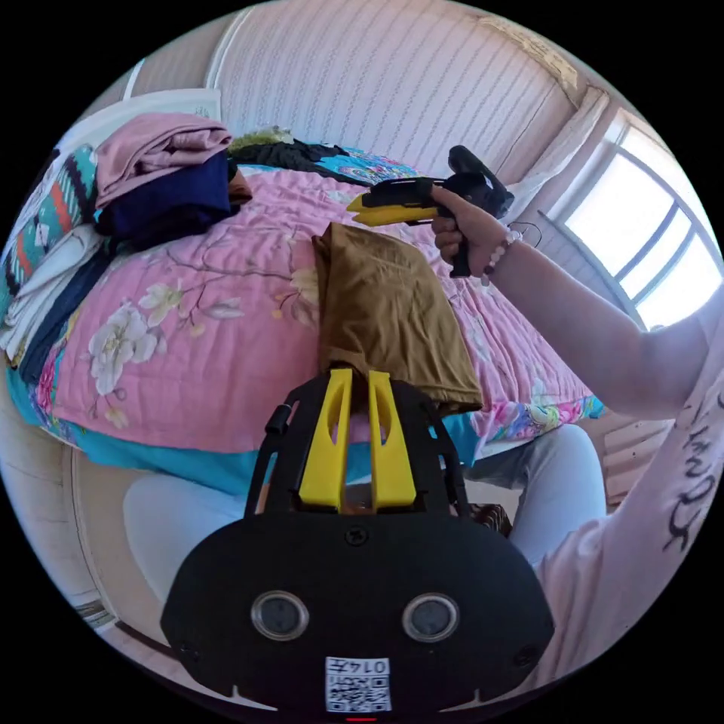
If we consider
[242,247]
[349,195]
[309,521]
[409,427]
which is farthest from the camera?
[349,195]

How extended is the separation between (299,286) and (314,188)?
1.446ft

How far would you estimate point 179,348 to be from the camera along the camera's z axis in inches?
7.39

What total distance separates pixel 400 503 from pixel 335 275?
0.283 meters

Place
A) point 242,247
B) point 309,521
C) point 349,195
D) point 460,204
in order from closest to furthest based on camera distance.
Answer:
point 309,521
point 460,204
point 242,247
point 349,195

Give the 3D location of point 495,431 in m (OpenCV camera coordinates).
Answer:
(0.229, 0.106, 0.317)

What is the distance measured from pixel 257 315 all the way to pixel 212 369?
86mm

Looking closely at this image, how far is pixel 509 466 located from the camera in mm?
455

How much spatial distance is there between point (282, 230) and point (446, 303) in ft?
1.068

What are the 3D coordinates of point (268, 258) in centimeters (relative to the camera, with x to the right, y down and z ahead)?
(-14.7, -17.2, 28.4)

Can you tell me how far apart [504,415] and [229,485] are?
421 millimetres

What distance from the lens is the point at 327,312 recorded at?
0.835ft

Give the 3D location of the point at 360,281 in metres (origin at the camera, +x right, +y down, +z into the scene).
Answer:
(-0.005, -0.118, 0.271)

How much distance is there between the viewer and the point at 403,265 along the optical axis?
33.3 centimetres

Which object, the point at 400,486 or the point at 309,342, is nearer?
the point at 400,486

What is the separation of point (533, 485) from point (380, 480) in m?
0.467

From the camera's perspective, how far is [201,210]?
0.222m

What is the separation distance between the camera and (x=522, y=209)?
1.334m

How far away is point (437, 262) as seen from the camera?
47.1 cm

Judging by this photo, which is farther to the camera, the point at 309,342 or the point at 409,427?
the point at 309,342

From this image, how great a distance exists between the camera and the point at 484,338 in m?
0.374

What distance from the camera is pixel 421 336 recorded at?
0.881ft

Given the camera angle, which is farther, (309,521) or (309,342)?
(309,342)
